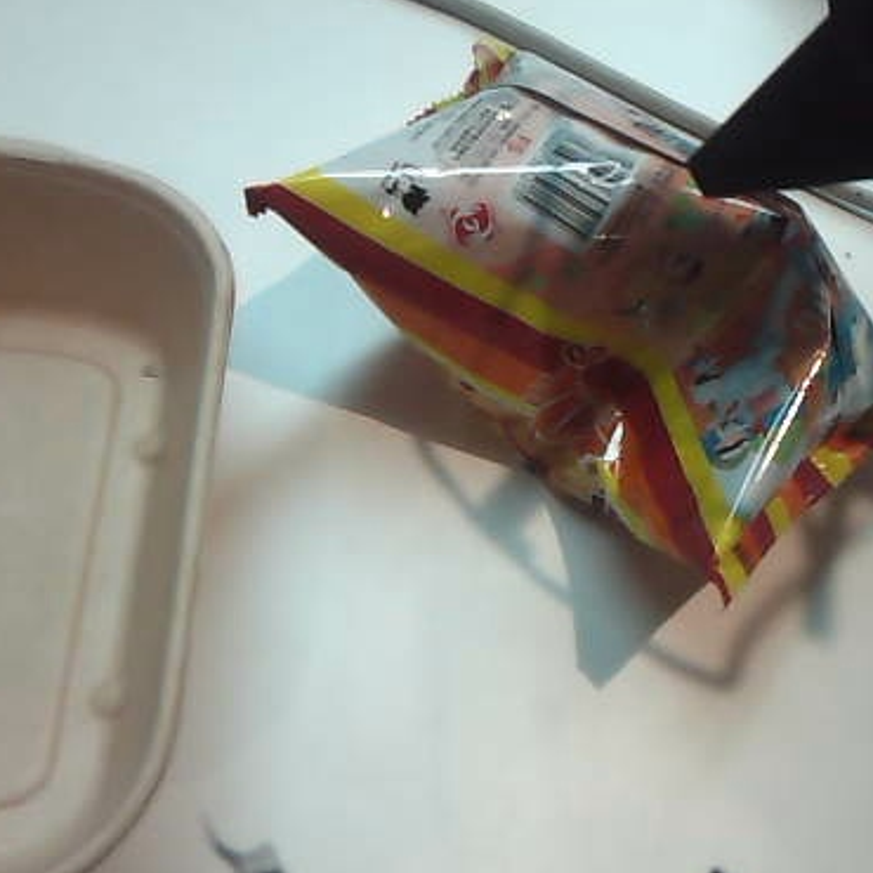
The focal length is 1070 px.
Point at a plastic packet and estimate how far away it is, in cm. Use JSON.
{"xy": [671, 348], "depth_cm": 28.4}
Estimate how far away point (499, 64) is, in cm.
29.6
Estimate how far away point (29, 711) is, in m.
0.259
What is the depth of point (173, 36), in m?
0.367
